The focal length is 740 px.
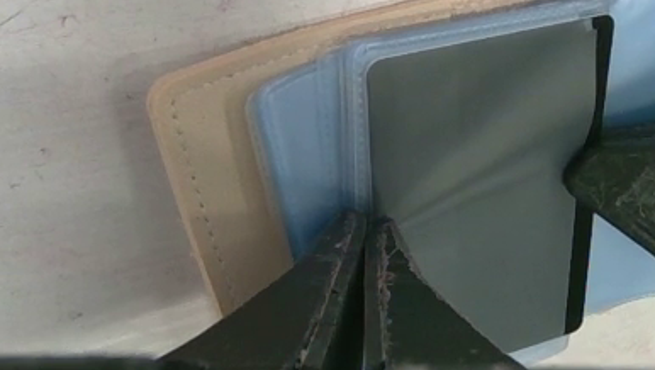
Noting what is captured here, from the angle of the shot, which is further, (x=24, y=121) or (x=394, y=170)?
(x=394, y=170)

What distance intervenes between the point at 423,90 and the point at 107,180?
0.060m

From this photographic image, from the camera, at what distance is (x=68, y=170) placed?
0.425 ft

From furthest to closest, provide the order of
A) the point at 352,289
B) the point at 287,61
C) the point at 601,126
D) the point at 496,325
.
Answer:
the point at 496,325 → the point at 601,126 → the point at 287,61 → the point at 352,289

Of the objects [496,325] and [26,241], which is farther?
[496,325]

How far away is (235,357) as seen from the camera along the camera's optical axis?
0.258 feet

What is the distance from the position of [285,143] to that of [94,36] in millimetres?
38

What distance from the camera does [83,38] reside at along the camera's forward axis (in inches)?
4.66

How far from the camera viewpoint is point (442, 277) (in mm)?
166

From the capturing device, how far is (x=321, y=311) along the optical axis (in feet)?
0.306

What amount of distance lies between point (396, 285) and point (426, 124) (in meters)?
0.051

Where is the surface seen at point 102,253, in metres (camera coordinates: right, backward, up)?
(-0.041, -0.141, -0.013)

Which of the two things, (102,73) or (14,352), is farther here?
(14,352)

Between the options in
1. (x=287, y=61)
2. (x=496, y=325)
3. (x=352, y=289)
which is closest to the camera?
(x=352, y=289)

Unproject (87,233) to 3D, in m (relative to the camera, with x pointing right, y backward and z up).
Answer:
(-0.043, -0.137, -0.009)

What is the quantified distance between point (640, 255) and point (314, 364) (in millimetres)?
140

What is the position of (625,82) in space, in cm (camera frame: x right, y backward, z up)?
(6.5, -15.5, 2.2)

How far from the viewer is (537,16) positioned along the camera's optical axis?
14.2cm

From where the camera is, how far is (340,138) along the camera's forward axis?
14.1 centimetres

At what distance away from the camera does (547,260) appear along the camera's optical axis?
0.576 ft

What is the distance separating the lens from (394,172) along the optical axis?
14.7 centimetres

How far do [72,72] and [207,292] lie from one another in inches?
2.15

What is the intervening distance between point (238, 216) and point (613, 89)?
84 mm
